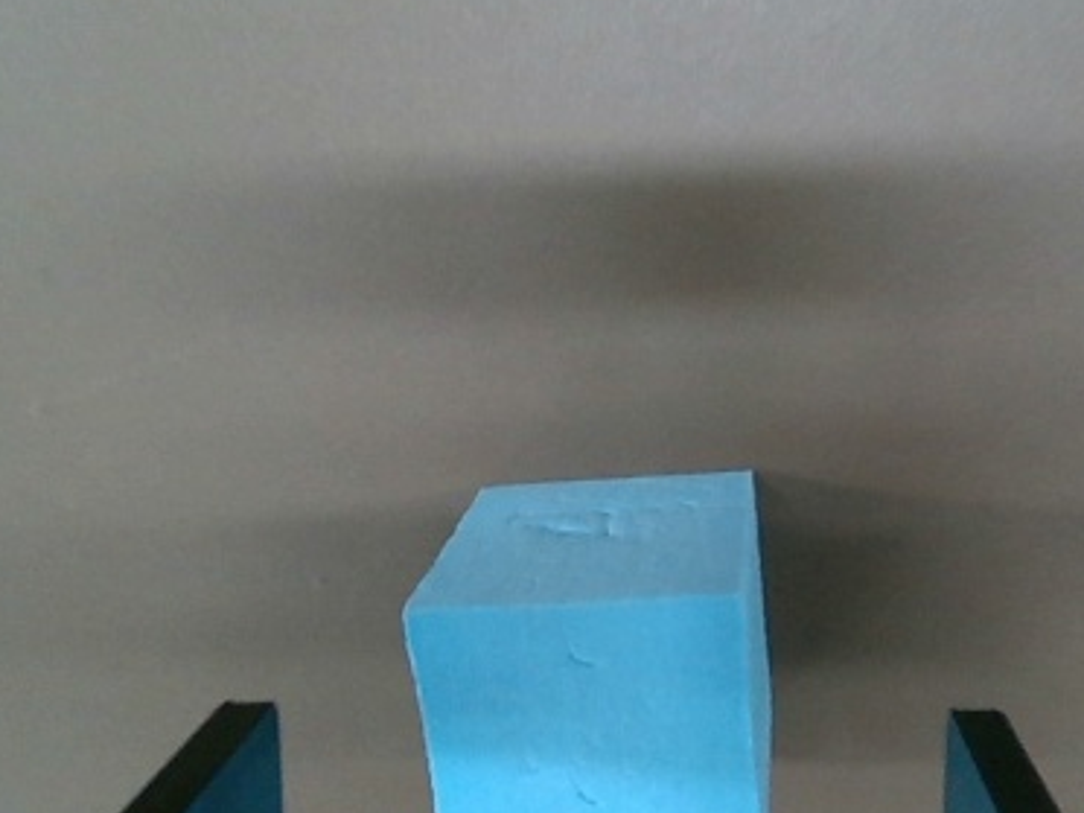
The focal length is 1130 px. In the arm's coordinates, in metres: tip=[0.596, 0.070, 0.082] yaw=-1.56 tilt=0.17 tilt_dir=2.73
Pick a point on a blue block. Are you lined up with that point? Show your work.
Blue block: at (584, 619)
Going straight down, the gripper lands at: (635, 645)
Error right in the image ≈ -0.008 m
Error up in the image ≈ 0.004 m
Image right, in the arm's axes = (cos(yaw), sin(yaw)) = (cos(-1.56), sin(-1.56)) = (0.011, -1.000)
Image up, in the arm's axes = (-sin(yaw), cos(yaw)) = (1.000, 0.011)
Move = error right * image right + error up * image up = -0.008 * (0.011, -1.000) + 0.004 * (1.000, 0.011) = (0.004, 0.008) m
New position = tip + move = (0.596, 0.070) + (0.004, 0.008) = (0.600, 0.078) m
Length of the move = sqrt(0.004^2 + 0.008^2) = 0.009 m
Lined up (within 0.02 m)? 0.009 < 0.02, so yes
